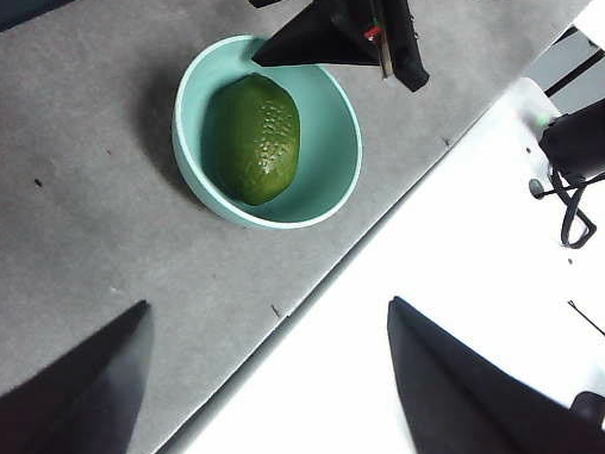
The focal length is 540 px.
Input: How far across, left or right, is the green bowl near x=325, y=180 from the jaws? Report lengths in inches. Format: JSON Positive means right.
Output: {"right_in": 1.3}
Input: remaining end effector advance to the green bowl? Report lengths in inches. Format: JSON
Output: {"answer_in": 8.5}
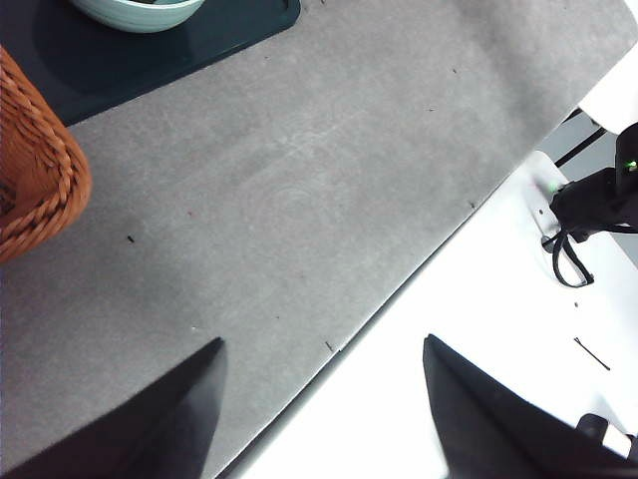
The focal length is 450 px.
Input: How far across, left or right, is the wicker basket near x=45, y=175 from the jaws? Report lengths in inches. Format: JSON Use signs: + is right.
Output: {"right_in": -5.9}
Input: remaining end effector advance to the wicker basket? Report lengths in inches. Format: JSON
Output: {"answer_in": 5.2}
